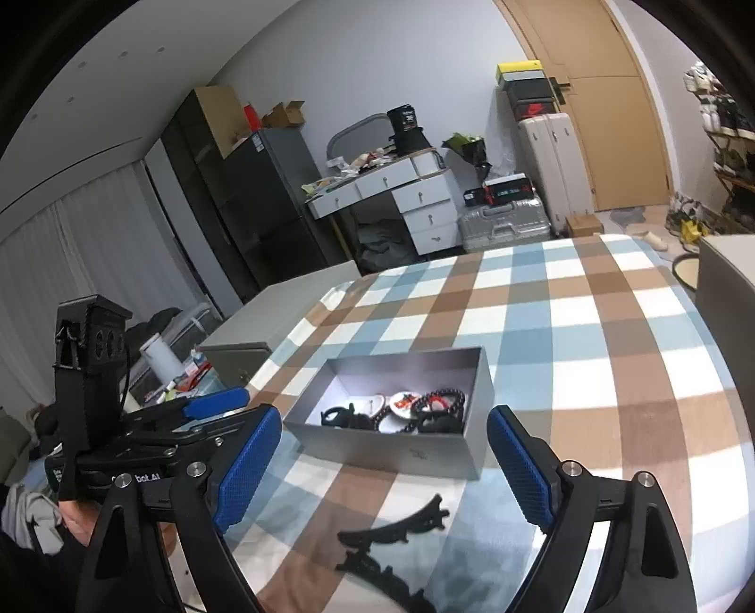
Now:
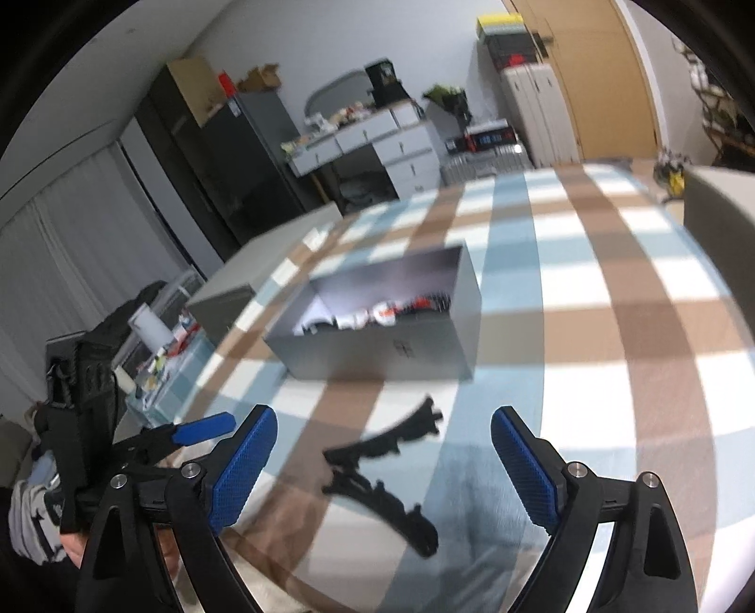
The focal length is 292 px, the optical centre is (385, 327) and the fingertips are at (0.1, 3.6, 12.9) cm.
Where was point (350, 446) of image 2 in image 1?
[363, 531]
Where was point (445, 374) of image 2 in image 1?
[455, 474]
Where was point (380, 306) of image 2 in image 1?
[396, 396]
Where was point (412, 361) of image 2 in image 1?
[425, 462]
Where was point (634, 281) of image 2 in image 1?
[642, 377]
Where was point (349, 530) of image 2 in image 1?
[359, 605]
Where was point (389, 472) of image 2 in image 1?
[397, 560]
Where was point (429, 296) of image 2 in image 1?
[444, 392]
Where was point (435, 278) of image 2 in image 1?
[451, 376]
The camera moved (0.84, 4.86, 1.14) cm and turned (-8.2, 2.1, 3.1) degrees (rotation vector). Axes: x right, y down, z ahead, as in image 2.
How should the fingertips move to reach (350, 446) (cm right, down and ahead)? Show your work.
In image 1: (363, 531)
Lens distortion: too large to triangulate
Depth ~ 20.3 cm
Right of the camera ~ -2.6 cm
Down from the camera ~ 8.8 cm
From the fingertips = (right, down, depth) - fingertips = (-2.6, 8.8, 20.3) - (0.1, 3.6, 12.9) = (-2.7, 5.2, 7.4) cm
Would closing now pinch that exact spot? no
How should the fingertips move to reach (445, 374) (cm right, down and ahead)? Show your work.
In image 1: (455, 474)
Lens distortion: too large to triangulate
Depth ~ 21.1 cm
Right of the camera = (x - centre x) * depth / focal length = (445 - 385) * 21.1 / 292 = 4.3 cm
Down from the camera = (y - centre y) * depth / focal length = (374 - 327) * 21.1 / 292 = 3.4 cm
From the fingertips = (right, down, depth) - fingertips = (4.3, 3.4, 21.1) - (0.1, 3.6, 12.9) = (4.2, -0.2, 8.2) cm
Would closing now pinch that exact spot? no
